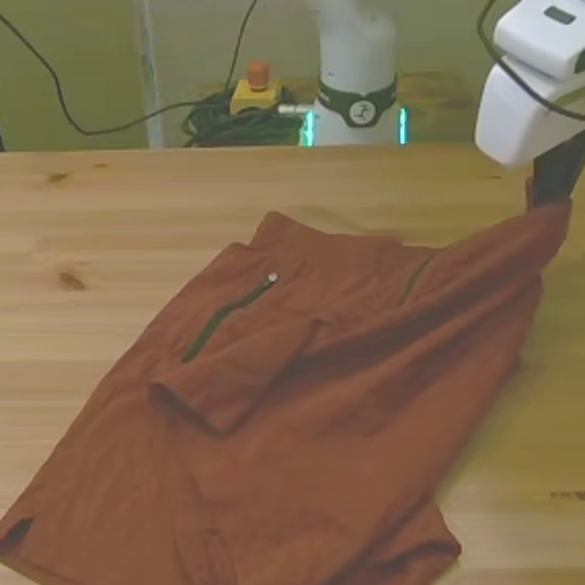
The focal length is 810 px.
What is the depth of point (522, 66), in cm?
55.7
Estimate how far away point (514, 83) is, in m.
0.557
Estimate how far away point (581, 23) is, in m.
0.536
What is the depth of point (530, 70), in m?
0.553
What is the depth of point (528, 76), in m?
0.551
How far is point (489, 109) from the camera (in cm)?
57.7
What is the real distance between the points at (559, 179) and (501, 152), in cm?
10.7
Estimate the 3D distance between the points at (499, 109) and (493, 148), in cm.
3.1
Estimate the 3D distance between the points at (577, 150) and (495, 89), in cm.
12.7
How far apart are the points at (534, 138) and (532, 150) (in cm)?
1.2
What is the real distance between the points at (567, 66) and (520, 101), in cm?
4.0
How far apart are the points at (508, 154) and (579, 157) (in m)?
0.117
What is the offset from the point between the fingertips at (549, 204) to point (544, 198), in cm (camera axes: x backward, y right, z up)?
1.3, -0.8, 0.5
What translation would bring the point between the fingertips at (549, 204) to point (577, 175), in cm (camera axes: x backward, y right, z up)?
2.6, 1.4, 2.4
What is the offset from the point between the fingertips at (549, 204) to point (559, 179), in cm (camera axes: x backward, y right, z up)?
4.1, -0.8, 2.0
